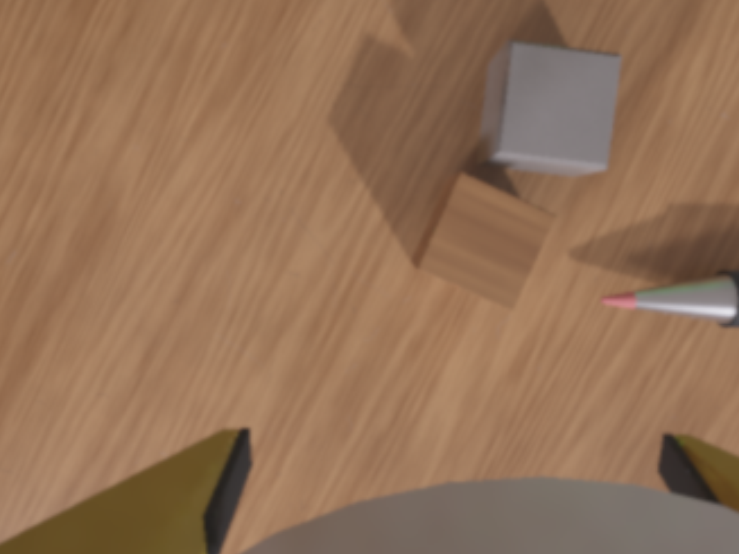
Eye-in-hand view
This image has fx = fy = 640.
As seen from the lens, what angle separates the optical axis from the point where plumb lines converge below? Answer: 5°
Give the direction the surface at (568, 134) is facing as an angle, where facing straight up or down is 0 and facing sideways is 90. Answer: 0°
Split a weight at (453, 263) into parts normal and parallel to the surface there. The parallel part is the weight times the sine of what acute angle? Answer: 0°
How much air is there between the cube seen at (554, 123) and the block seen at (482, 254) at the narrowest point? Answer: 6 millimetres
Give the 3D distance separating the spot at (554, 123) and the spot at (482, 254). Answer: 35 millimetres
